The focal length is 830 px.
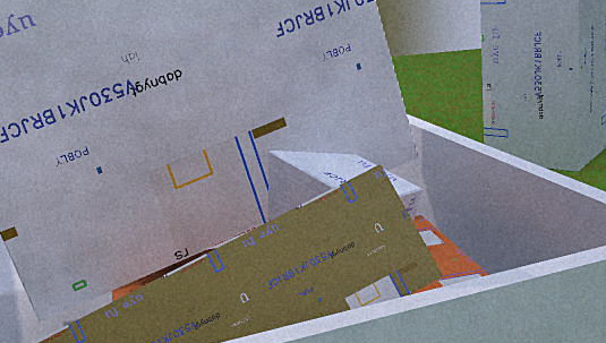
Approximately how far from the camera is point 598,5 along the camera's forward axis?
62.6 cm

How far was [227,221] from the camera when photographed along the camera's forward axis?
1.398ft

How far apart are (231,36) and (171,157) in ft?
0.22

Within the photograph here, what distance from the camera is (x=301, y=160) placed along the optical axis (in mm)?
422

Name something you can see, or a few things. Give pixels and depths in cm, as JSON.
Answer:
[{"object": "box", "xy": [236, 291], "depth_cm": 30.0}]

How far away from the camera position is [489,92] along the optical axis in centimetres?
64.9

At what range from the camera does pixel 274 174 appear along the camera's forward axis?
425 mm

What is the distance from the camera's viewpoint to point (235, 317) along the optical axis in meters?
0.30

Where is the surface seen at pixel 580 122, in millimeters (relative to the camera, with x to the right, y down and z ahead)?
(201, -36, 621)

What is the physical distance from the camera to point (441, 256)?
1.390 feet

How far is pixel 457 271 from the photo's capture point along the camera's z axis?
1.333 ft

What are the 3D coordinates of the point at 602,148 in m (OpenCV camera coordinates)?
(0.233, -0.018, 0.670)
